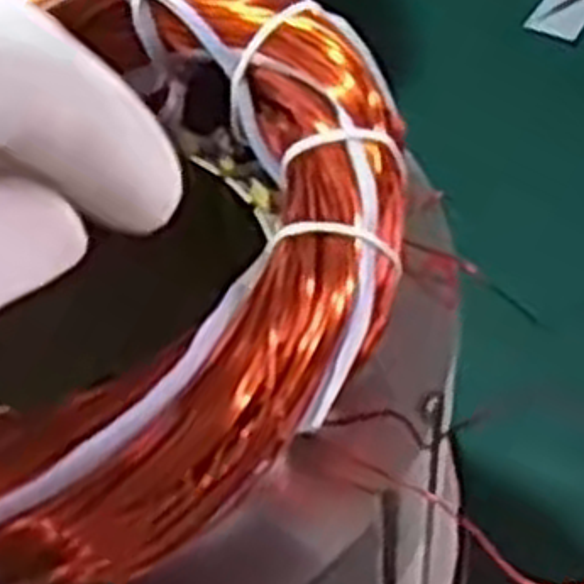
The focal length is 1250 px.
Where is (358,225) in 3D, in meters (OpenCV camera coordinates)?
(0.012, -0.012, 0.224)

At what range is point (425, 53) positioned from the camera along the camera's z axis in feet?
1.653

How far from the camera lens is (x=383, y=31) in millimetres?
513

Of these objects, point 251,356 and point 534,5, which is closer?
point 251,356

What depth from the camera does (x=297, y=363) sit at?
20.8 centimetres

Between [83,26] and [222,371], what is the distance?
0.319 ft

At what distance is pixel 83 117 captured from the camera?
18.5 centimetres

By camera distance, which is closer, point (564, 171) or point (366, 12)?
point (564, 171)

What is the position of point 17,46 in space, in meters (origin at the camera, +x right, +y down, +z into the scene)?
(-0.037, -0.033, 0.172)

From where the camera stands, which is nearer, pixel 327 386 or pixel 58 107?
pixel 58 107

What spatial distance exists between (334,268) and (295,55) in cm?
5.2

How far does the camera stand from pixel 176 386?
0.664ft

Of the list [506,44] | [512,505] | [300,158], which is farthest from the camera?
[506,44]

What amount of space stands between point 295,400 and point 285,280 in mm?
21

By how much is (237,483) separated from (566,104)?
12.76 inches

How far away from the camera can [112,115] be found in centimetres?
19.3

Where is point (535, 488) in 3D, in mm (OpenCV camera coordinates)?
(77, 62, 397)

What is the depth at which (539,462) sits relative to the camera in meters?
0.399

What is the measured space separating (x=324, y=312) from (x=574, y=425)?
0.214 metres

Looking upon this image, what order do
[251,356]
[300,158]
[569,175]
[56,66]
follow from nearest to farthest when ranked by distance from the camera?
[56,66]
[251,356]
[300,158]
[569,175]

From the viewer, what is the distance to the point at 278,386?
20.6 cm

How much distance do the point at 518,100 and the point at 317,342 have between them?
30.5cm

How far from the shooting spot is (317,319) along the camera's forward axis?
212 millimetres
